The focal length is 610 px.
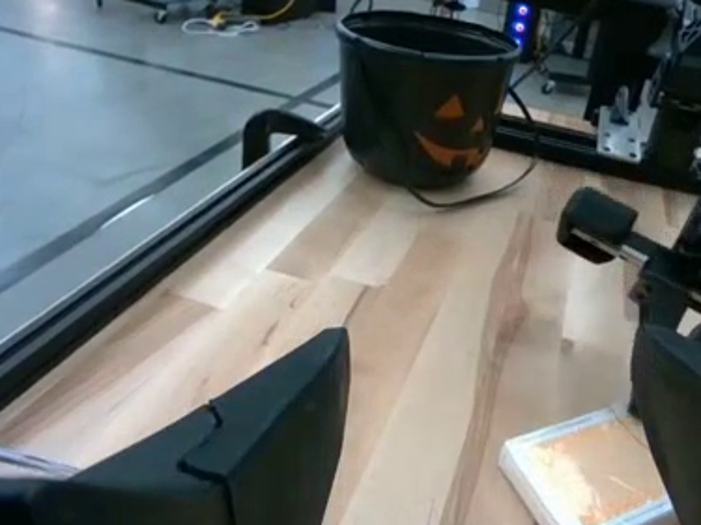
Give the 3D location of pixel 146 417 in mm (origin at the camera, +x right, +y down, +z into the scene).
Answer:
(-104, 81, 337)

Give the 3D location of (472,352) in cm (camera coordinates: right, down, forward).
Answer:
(8.0, 5.9, 39.1)

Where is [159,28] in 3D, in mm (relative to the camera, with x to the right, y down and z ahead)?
(-1138, -1424, 3833)

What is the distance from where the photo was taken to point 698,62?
1.801ft

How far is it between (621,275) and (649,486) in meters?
0.221

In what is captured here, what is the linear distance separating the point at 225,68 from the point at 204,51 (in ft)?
0.991

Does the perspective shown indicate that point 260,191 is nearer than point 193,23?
Yes

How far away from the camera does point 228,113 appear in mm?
2871

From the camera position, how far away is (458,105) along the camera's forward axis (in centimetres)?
51.8

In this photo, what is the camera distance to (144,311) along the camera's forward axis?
16.15 inches

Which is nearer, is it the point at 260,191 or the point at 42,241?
the point at 260,191

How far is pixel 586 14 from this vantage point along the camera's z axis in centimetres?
99.5

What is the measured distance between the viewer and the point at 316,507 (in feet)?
0.297

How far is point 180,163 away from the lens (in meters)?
2.428

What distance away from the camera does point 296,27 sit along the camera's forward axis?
13.763 ft

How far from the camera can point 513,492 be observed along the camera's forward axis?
304mm

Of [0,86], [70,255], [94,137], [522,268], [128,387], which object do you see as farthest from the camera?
[0,86]

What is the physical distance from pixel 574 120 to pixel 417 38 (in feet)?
0.881

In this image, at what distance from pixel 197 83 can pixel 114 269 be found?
9.681 ft

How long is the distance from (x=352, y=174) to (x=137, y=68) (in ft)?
9.859

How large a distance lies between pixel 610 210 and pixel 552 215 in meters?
0.221

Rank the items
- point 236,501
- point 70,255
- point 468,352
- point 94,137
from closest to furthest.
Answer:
point 236,501, point 468,352, point 70,255, point 94,137
